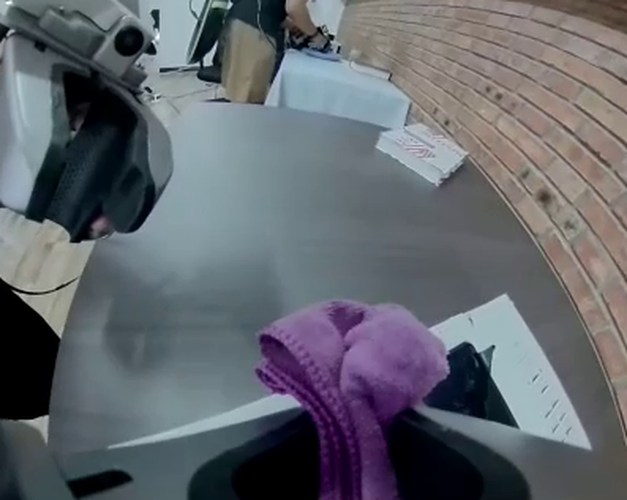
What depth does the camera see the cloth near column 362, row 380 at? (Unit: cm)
The z-distance from the camera to the cloth near column 362, row 380 is 8.9 cm.

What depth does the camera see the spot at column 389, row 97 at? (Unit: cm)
The z-distance from the camera to the spot at column 389, row 97 is 102.3 cm.

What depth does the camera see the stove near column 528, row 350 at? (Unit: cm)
The z-distance from the camera to the stove near column 528, row 350 is 14.1 cm.

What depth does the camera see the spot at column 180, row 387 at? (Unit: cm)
The z-distance from the camera to the spot at column 180, row 387 is 17.2 cm.

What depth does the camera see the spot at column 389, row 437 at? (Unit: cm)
The z-distance from the camera to the spot at column 389, row 437 is 7.8 cm.

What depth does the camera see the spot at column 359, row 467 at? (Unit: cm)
The z-distance from the camera to the spot at column 359, row 467 is 6.8 cm.

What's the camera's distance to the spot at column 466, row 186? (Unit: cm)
Measured from the camera, the spot at column 466, row 186 is 51.2 cm away.

